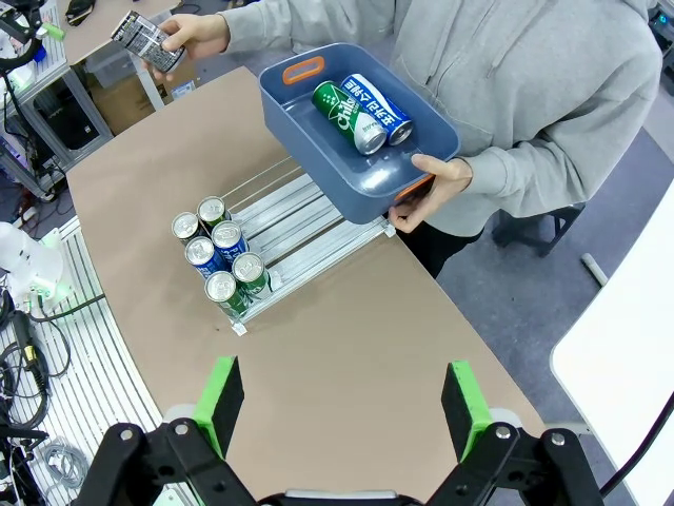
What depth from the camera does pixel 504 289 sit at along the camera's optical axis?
1.706 metres

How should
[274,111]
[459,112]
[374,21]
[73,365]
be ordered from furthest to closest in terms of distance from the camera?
[73,365] → [374,21] → [459,112] → [274,111]

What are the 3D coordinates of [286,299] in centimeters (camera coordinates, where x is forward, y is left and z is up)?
(72.8, 9.5, -7.3)

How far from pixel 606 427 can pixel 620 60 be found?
0.734m

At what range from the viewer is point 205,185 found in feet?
2.689

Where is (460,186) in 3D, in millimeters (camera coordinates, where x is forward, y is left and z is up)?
(495, -172, 105)

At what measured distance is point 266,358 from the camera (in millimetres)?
688

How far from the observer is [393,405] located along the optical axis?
66.0 centimetres

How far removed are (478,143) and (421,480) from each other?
1.990ft

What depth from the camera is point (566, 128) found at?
1.606 feet

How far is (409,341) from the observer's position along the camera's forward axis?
2.307ft

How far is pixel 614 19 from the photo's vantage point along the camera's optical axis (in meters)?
0.322

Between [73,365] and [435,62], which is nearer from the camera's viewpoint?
[435,62]

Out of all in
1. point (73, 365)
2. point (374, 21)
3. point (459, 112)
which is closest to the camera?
point (459, 112)

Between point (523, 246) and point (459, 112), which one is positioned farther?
point (523, 246)

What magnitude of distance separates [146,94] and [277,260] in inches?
60.85

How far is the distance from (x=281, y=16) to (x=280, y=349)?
60.7 centimetres

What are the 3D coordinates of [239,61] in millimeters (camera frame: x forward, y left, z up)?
(2153, 621, 1292)

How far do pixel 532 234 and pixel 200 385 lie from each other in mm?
1720

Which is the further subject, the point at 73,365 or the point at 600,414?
the point at 73,365

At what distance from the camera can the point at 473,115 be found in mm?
554

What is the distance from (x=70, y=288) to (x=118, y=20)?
1271mm

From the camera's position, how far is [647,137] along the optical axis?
215.0cm
